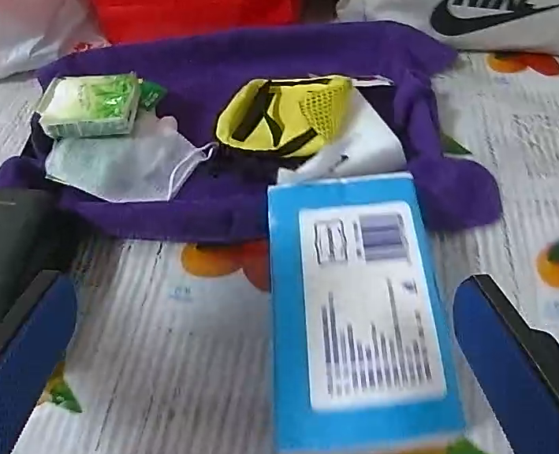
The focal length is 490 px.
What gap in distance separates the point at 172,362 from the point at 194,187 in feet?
0.449

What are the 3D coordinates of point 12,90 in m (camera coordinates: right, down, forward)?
(-0.309, -0.147, 0.482)

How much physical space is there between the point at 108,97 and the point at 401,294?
0.262 m

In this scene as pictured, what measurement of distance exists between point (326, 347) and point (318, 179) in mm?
106

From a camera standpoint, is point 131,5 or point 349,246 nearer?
point 349,246

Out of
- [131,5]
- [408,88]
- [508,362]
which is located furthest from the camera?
[131,5]

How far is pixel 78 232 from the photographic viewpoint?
13.38 inches

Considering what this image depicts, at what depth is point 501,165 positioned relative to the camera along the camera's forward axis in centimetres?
35.5

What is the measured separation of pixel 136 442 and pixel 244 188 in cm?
19.6

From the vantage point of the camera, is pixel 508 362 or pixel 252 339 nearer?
pixel 508 362

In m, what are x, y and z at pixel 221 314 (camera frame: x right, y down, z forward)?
(-0.037, 0.057, 0.311)

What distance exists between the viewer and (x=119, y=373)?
290 mm

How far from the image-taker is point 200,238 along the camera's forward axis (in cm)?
33.0

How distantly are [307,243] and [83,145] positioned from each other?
0.671 feet

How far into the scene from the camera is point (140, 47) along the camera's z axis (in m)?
0.441

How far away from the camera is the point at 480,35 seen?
41.3cm

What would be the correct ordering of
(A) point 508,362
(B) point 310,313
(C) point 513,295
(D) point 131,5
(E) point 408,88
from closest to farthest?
1. (A) point 508,362
2. (B) point 310,313
3. (C) point 513,295
4. (E) point 408,88
5. (D) point 131,5

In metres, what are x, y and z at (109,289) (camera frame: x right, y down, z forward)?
(-0.119, 0.047, 0.328)

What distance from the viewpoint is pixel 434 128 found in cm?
34.0

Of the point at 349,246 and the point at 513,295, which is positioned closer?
the point at 349,246

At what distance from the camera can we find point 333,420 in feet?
0.691

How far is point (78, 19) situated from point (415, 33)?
37.4 centimetres

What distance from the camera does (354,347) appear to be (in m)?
0.229
